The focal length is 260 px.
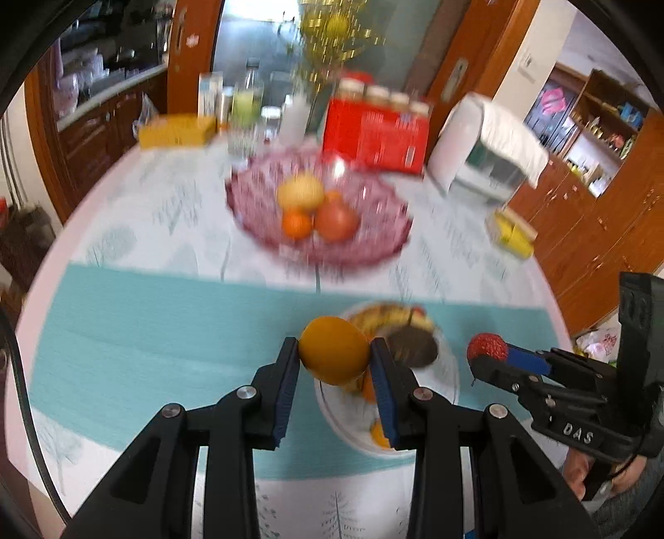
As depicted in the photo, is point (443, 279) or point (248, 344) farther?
point (443, 279)

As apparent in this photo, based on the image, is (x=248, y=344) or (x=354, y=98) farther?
(x=354, y=98)

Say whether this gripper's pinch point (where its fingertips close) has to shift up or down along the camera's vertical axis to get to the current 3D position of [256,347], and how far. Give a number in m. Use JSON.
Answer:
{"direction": "down", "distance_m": 0.039}

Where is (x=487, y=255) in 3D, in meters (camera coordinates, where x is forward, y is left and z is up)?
(0.511, -0.364, 0.060)

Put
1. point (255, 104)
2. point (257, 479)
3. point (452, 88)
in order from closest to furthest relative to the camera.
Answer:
point (257, 479), point (255, 104), point (452, 88)

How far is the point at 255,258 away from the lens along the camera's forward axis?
1.104ft

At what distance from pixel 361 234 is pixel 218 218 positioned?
227 mm

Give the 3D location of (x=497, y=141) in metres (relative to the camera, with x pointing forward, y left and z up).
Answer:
(0.431, -0.387, 0.325)

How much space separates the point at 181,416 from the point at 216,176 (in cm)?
46.2

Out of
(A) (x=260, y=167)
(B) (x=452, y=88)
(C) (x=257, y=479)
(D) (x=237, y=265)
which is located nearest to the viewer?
(C) (x=257, y=479)

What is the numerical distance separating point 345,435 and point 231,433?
21.8 cm

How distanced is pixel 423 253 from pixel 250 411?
425 millimetres

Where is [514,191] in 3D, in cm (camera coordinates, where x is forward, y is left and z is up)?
(57.4, -54.3, 26.4)

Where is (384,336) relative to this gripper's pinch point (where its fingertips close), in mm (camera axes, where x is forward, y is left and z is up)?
(144, -59, -26)

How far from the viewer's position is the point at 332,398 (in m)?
0.258

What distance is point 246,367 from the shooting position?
252 millimetres

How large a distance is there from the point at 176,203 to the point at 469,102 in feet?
2.240

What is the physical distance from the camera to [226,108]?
0.482 m

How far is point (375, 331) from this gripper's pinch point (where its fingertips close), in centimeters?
16.5

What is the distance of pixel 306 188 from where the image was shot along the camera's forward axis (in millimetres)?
352

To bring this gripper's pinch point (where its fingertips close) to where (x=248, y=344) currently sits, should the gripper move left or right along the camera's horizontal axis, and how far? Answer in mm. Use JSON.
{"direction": "left", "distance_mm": 91}

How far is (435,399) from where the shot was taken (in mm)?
74

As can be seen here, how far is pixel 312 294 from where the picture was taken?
1.080 ft

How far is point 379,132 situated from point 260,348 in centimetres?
49.4

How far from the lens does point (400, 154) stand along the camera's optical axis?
0.541 meters

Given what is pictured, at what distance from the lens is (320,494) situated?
19.1 cm

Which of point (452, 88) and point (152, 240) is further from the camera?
point (452, 88)
